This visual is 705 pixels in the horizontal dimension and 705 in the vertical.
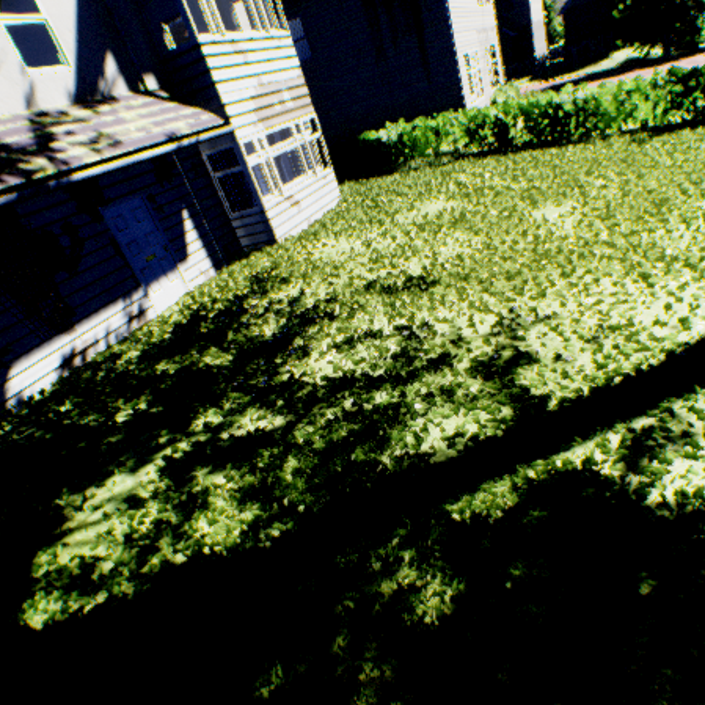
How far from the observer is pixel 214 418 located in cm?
653

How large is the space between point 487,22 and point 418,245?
2221 cm

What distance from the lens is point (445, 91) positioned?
72.4 feet

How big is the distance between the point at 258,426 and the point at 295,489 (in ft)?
4.55

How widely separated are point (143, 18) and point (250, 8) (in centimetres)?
455

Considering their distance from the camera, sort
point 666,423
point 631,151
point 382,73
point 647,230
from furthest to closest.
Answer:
1. point 382,73
2. point 631,151
3. point 647,230
4. point 666,423

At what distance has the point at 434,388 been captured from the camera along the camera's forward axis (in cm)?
591

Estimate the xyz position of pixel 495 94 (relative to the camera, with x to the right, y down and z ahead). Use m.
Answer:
(7.17, -12.63, 26.05)

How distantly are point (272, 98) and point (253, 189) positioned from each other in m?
2.71

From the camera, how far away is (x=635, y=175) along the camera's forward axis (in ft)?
40.3

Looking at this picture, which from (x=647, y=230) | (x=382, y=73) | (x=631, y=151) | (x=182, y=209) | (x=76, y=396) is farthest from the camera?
(x=382, y=73)

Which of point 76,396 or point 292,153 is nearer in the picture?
point 76,396

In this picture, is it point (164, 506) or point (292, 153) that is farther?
point (292, 153)

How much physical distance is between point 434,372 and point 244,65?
10.3 meters

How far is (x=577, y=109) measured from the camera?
1749 centimetres

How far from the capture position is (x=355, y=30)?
22.3 metres

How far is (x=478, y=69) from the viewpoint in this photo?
2463cm

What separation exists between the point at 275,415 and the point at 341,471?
1555 mm

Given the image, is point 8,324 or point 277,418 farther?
point 8,324

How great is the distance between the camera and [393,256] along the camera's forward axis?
35.1ft

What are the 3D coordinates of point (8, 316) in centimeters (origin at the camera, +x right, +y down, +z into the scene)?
(-555, -53, 861)

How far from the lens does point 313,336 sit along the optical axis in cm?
792

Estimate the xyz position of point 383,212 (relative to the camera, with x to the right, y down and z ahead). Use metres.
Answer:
(0.90, -3.76, 14.23)
